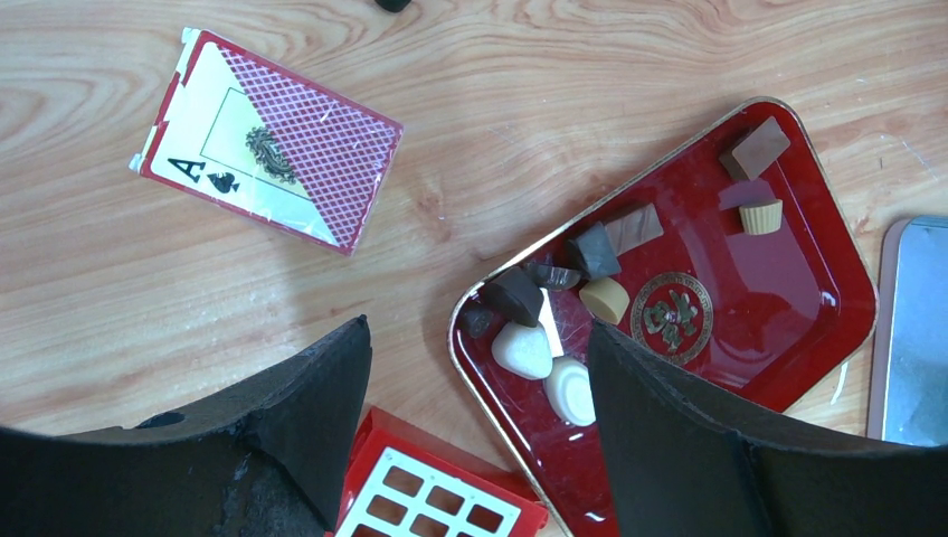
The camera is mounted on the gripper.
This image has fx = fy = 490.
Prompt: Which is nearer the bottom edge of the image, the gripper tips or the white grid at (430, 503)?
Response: the white grid at (430, 503)

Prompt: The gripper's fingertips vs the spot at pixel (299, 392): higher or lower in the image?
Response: higher

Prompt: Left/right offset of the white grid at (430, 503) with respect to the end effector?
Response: left by 2.2 centimetres

